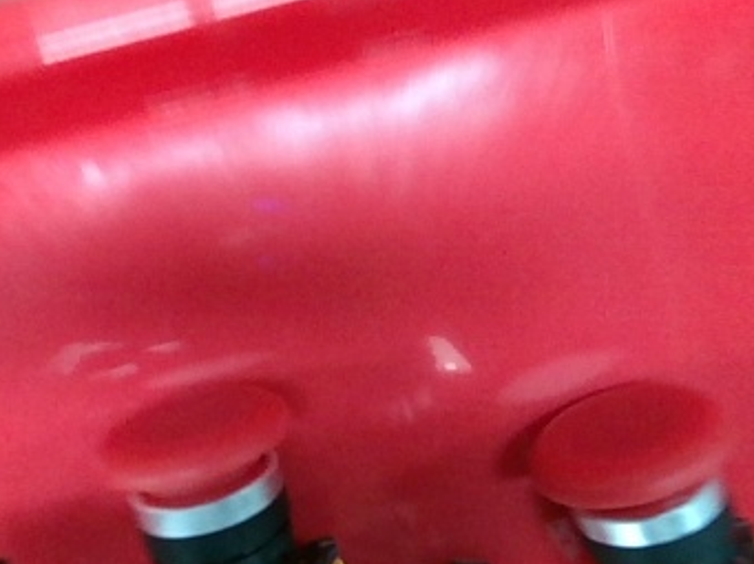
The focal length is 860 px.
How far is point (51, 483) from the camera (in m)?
0.184
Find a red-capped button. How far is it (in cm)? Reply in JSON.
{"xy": [633, 445], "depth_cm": 16.1}
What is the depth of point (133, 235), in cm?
17.9
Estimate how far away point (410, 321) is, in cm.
18.1
